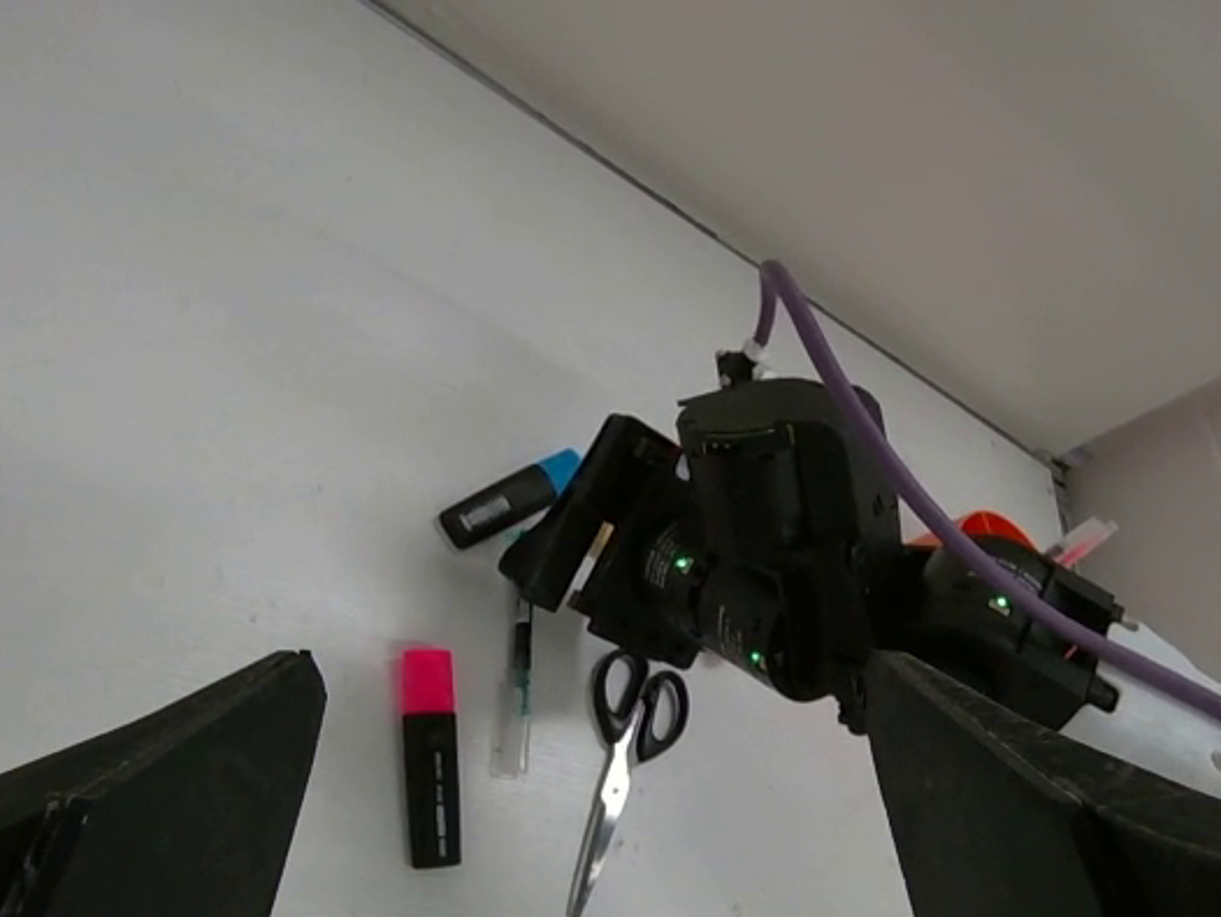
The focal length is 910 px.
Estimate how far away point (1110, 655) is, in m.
0.300
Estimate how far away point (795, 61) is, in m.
0.658
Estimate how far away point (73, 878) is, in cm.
8.4
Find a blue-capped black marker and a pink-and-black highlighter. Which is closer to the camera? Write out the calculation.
Blue-capped black marker: pixel (535, 486), depth: about 53.0 cm
Pink-and-black highlighter: pixel (425, 672), depth: about 44.4 cm
Compare the depths: 44.4 < 53.0
Closer to the camera: pink-and-black highlighter
